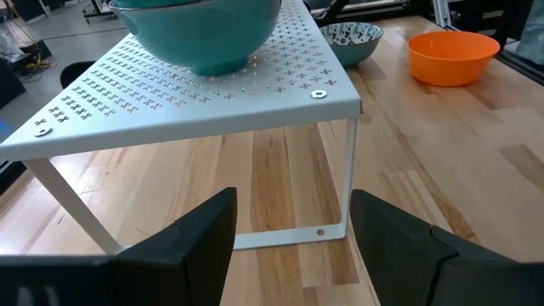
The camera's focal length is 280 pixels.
Work out how much the end effector should move sideways and vertically to point at the speckled bowl located at x=197, y=31. (Unit: cm) No need to be exact.

Left 5 cm, up 7 cm.

How do I reposition the tool tip sideways and up or down so it's aimed at the platform located at x=204, y=101? (Unit: cm) No need to be exact.

Left 5 cm, up 3 cm.

At what distance from the camera does the speckled bowl located at x=197, y=31 appear? (Unit: cm) No need to be exact.

15 cm.

